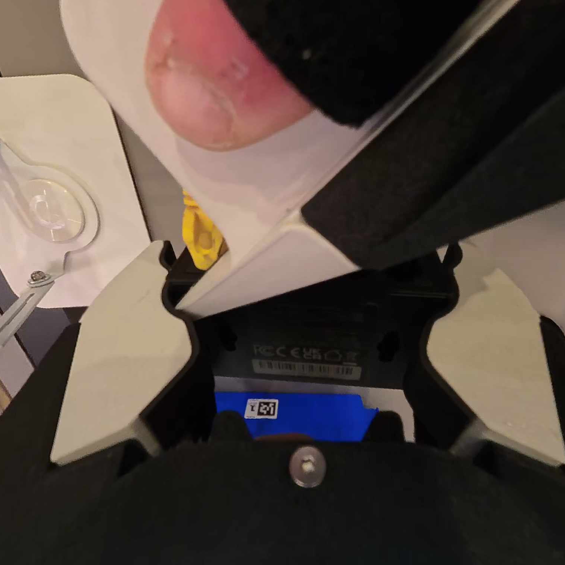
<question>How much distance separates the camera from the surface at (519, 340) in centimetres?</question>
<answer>The camera sees the surface at (519, 340) at a depth of 7.2 cm.</answer>
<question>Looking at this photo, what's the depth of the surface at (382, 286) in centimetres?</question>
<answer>From the lens, the surface at (382, 286) is about 8.4 cm away.</answer>
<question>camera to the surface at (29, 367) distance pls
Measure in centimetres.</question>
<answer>Relative to the camera, the surface at (29, 367) sits at a depth of 43.5 cm.</answer>
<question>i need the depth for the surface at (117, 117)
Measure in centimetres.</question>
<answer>The surface at (117, 117) is at a depth of 27.4 cm.</answer>
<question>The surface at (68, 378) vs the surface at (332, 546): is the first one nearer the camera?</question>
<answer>nope</answer>
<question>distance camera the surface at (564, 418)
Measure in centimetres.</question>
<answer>In camera coordinates, the surface at (564, 418) has a depth of 5.7 cm.</answer>
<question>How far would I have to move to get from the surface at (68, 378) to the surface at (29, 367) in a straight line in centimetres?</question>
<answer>The segment joining the surface at (68, 378) and the surface at (29, 367) has a length of 46.1 cm.</answer>
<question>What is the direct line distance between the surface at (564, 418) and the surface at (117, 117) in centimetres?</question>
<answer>The actual distance between the surface at (564, 418) and the surface at (117, 117) is close to 34.6 cm.</answer>
